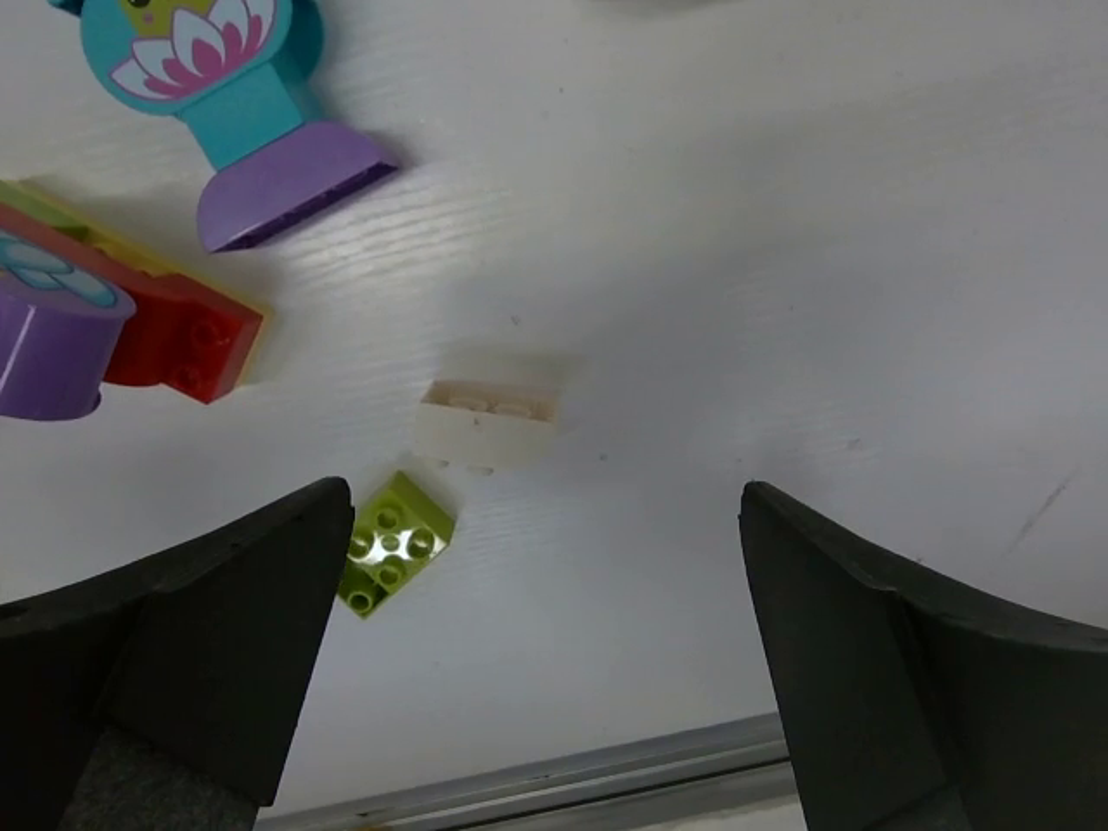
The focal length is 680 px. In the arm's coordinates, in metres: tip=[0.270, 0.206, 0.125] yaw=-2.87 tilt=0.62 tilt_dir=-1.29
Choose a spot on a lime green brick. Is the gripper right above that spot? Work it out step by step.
Lime green brick: at (402, 528)
Where the gripper would land: (558, 387)
Offset right in the picture ≈ -0.056 m
Offset up in the picture ≈ -0.049 m
Picture right, in the arm's axes = (cos(yaw), sin(yaw)) = (cos(-2.87), sin(-2.87)) = (-0.963, -0.268)
Picture up, in the arm's axes = (-sin(yaw), cos(yaw)) = (0.268, -0.963)
Move = offset right × picture right + offset up × picture up = -0.056 × (-0.963, -0.268) + (-0.049) × (0.268, -0.963) = (0.041, 0.062) m
Target = tip + move = (0.270, 0.206) + (0.041, 0.062) = (0.311, 0.268) m
Distance to move = √(0.041² + 0.062²) = 0.074 m
Lined up (within 0.02 m)? 0.074 ≥ 0.02, so no
